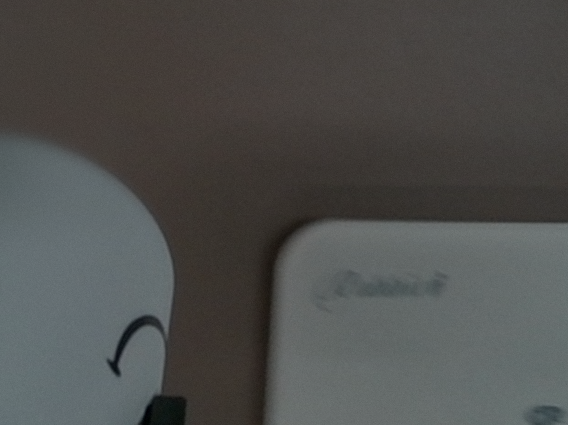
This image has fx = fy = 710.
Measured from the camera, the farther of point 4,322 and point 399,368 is point 399,368.
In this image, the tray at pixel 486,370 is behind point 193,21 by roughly nine centimetres.
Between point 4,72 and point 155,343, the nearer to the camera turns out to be point 155,343.
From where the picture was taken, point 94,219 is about fifteen centimetres away.
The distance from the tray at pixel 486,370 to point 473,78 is twenty centimetres.
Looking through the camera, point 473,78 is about forty-seven centimetres away.
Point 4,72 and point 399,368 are thirty-two centimetres apart.
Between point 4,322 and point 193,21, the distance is thirty-three centimetres.
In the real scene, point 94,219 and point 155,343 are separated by three centimetres, point to point.
